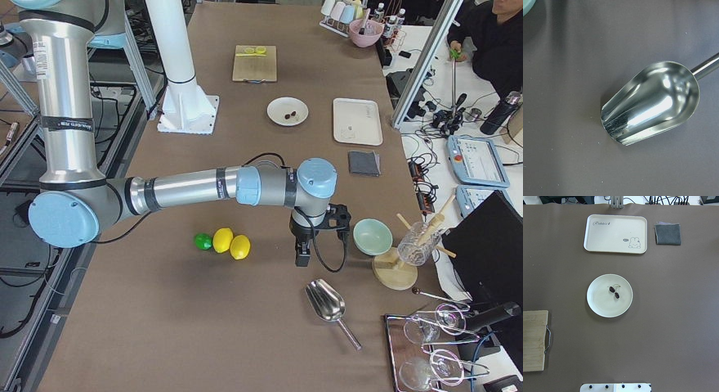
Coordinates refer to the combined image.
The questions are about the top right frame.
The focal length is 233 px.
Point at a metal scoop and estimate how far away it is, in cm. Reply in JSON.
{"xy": [652, 104], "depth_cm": 34.4}
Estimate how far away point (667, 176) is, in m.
0.375
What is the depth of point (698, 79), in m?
0.338
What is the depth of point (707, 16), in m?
0.371
